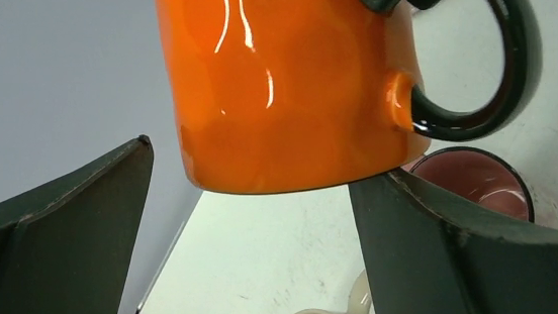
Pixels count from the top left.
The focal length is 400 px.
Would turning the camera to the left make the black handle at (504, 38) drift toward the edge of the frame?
Yes.
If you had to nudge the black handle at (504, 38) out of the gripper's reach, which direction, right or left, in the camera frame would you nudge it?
Right.
